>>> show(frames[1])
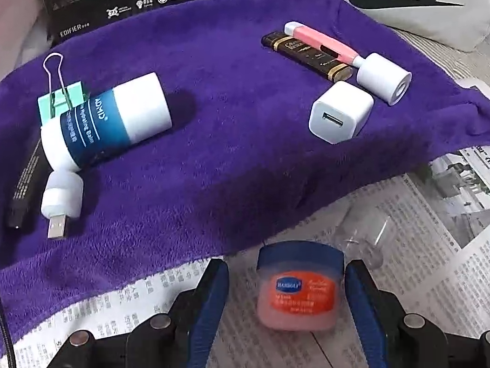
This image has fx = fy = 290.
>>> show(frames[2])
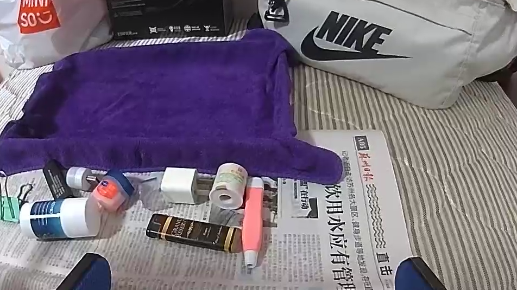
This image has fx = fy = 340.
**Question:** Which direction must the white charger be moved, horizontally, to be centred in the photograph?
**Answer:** right

